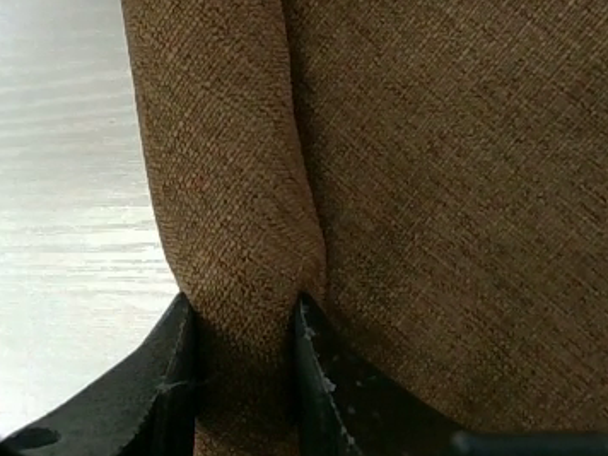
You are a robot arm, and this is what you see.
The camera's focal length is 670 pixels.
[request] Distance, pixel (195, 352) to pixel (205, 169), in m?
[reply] That's roughly 0.037 meters.
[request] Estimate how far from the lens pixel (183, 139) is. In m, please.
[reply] Somewhere near 0.137 meters.
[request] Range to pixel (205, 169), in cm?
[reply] Close to 13.7 centimeters.
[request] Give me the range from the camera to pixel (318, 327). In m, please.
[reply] The camera is 0.133 meters from pixel (318, 327).
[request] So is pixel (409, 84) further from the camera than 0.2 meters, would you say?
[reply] No.
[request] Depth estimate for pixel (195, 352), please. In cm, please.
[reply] Close to 13.2 centimeters.
